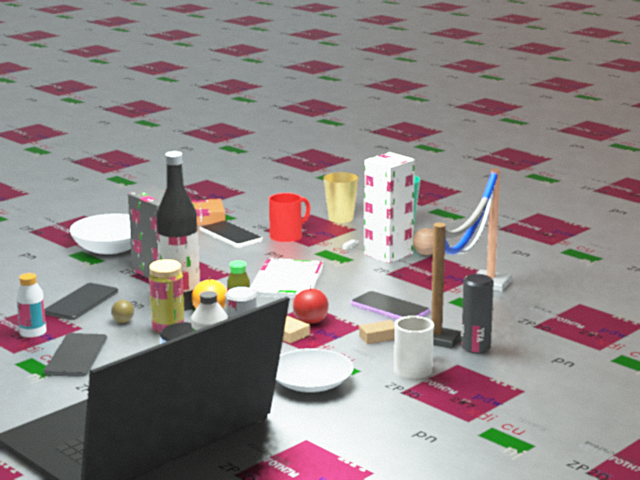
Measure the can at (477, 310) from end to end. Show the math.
Physical span ≈ 13.9 cm
Edges: (476, 352), (478, 274)
Apparent span = √((478 − 476)² + (352 − 274)²) = 78 px
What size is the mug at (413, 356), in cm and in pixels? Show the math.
Physical span ≈ 10.8 cm
Edges: (413, 378), (414, 316)
Apparent span = √((414 − 413)² + (378 − 316)²) = 62 px
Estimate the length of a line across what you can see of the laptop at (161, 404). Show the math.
Physical span ≈ 41.8 cm
Edges: (20, 459), (279, 360)
Apparent span = √((279 − 20)² + (459 − 360)²) = 277 px
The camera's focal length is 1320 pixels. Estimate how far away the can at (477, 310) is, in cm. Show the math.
Distance = focal length × physical span ÷ apparent span = 1320 × 13.9 ÷ 78 = 235.2 cm
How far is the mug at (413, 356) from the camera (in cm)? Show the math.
Distance = focal length × physical span ÷ apparent span = 1320 × 10.8 ÷ 62 = 229.9 cm
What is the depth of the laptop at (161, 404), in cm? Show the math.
Distance = focal length × physical span ÷ apparent span = 1320 × 41.8 ÷ 277 = 199.2 cm
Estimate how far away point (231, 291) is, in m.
2.257
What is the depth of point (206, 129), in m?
3.685
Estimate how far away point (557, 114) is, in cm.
381.0
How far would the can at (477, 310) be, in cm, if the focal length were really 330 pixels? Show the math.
Distance = focal length × physical span ÷ apparent span = 330 × 13.9 ÷ 78 = 58.8 cm
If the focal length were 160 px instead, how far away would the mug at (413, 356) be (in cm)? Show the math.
Distance = focal length × physical span ÷ apparent span = 160 × 10.8 ÷ 62 = 27.9 cm
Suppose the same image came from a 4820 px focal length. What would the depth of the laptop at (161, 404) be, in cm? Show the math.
Distance = focal length × physical span ÷ apparent span = 4820 × 41.8 ÷ 277 = 727.4 cm
